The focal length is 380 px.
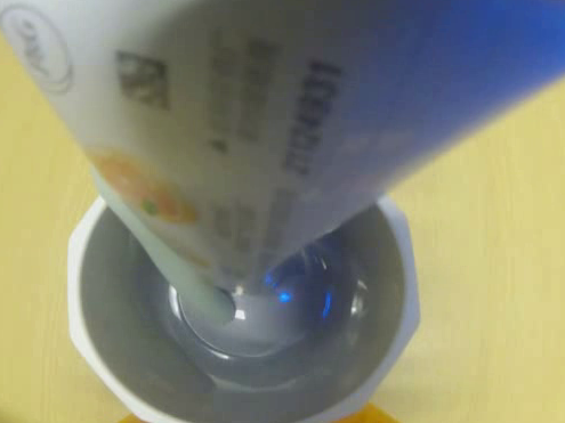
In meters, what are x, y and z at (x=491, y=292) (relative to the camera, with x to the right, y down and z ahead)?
(0.118, 0.051, 0.179)

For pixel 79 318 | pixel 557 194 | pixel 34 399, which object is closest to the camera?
pixel 79 318

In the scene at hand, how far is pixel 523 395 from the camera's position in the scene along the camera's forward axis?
15.9 cm

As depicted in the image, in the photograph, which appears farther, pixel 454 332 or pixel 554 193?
pixel 554 193

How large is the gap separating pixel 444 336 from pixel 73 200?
22.6 centimetres

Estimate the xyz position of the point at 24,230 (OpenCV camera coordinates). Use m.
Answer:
(-0.157, 0.013, 0.185)

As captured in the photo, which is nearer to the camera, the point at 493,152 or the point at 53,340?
the point at 53,340

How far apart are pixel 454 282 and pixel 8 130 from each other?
31.1 cm

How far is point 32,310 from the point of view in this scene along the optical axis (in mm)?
172

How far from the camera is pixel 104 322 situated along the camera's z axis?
0.250 ft

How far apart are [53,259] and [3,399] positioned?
11.6 centimetres

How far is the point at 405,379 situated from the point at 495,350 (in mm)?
57

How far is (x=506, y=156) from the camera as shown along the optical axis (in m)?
0.203

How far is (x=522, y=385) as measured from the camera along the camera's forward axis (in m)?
0.161

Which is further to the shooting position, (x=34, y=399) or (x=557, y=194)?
(x=557, y=194)

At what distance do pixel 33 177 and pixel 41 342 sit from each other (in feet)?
0.386

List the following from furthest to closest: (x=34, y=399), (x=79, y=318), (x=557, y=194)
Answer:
(x=557, y=194), (x=34, y=399), (x=79, y=318)

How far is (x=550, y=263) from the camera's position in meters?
0.182

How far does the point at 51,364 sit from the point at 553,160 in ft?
1.149

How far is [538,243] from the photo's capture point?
18.6 centimetres

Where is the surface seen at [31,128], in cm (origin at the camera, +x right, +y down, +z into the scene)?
(-17.3, -6.7, 20.6)

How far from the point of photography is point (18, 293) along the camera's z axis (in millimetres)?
174

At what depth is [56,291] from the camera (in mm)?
176
